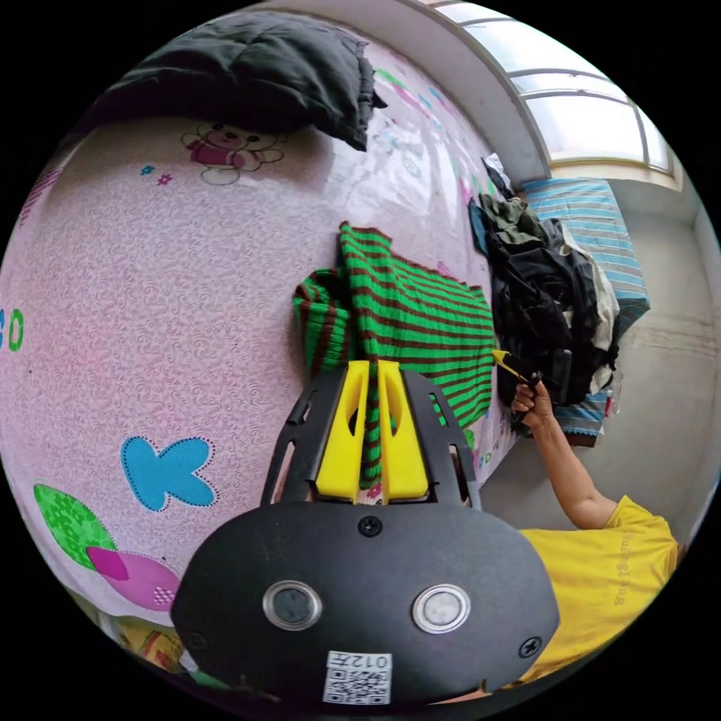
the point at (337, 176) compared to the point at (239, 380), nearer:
The point at (239, 380).
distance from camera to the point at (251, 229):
6.4 inches.
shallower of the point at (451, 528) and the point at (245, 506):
The point at (451, 528).
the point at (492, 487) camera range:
84.5 inches.
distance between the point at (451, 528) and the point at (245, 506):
8.8 inches.
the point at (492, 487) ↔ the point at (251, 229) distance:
123.1 inches.
